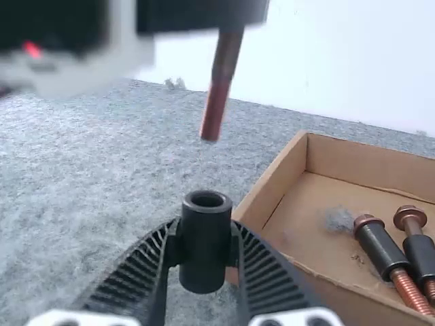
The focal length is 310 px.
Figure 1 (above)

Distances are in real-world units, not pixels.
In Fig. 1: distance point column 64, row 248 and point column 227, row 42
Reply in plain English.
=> I get 7 in.
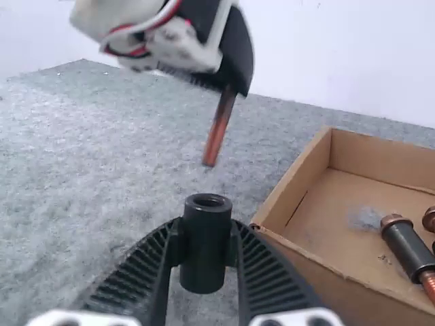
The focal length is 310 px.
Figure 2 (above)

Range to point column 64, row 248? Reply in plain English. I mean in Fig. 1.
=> I'd say 8 in.
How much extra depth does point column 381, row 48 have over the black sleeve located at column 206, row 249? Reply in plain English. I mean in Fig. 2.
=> About 10 in.
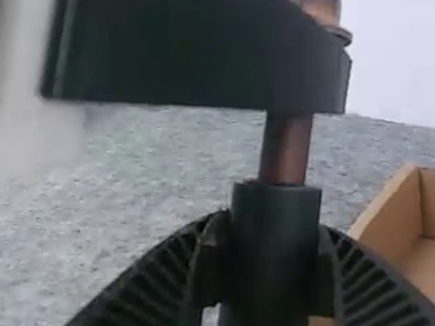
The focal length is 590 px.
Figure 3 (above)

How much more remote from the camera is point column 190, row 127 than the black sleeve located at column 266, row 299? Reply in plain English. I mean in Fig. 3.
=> 13 in farther.
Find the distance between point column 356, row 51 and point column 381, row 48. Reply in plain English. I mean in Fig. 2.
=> That's roughly 1 in.
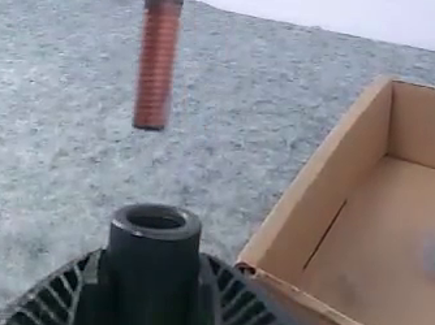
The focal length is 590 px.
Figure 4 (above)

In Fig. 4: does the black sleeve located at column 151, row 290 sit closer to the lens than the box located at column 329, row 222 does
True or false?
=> true
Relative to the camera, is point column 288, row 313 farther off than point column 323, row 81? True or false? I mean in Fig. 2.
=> false
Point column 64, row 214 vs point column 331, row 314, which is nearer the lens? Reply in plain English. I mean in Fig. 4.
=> The nearer one is point column 331, row 314.
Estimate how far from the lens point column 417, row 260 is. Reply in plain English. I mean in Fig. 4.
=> Looks like 9 in.
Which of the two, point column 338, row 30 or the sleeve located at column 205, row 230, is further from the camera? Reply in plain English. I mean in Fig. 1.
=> Point column 338, row 30 sits farther back.
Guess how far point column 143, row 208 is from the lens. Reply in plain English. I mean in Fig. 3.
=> I'd say 14 in.
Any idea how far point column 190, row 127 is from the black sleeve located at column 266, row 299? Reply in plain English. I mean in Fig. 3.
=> The distance is about 13 in.
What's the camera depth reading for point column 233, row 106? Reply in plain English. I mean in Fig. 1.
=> I'd estimate 17 in.
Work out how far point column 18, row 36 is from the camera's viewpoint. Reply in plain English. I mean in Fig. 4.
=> 16 in, roughly.
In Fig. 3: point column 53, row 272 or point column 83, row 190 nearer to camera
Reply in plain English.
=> Closer: point column 53, row 272
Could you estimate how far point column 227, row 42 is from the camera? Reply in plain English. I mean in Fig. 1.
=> 4 in or so.
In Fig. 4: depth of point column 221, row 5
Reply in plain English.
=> About 18 in.
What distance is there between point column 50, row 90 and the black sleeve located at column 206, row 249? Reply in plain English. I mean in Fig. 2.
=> roughly 18 in
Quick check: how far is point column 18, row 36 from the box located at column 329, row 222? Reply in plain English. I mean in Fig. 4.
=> Estimated: 11 in.
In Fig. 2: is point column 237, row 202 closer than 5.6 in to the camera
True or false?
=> false
